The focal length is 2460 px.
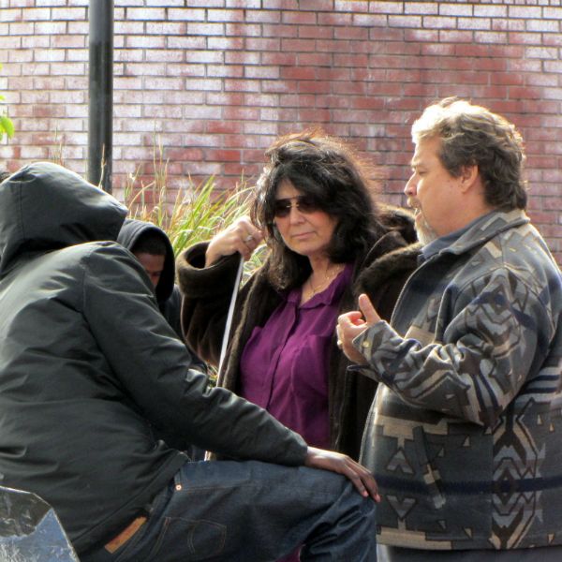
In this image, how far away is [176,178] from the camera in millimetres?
15687

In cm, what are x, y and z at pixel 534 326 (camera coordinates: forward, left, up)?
(612, -63, -11)

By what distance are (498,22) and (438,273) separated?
925cm

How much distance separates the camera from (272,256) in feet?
27.3

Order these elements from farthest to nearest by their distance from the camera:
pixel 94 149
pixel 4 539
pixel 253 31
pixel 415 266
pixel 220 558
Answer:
pixel 253 31 → pixel 94 149 → pixel 415 266 → pixel 220 558 → pixel 4 539

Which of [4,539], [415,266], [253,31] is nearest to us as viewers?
[4,539]

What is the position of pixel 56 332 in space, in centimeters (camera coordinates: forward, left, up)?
(566, 52, -12)

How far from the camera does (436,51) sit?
51.3 ft

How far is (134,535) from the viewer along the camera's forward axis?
18.8 ft

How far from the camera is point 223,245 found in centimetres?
866

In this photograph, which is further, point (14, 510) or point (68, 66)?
point (68, 66)

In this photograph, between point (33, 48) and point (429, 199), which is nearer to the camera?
point (429, 199)

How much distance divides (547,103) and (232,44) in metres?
2.07

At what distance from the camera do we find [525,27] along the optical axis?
15.7 meters

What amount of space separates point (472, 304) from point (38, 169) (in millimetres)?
1148

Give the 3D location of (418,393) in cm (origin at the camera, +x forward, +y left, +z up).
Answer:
(607, -34, -28)

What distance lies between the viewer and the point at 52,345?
564cm

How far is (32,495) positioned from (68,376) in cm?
72

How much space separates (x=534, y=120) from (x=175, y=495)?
405 inches

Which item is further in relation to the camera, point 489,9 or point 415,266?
point 489,9

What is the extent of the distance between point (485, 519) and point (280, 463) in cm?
60

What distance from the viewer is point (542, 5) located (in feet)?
51.4

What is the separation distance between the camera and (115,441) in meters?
5.65
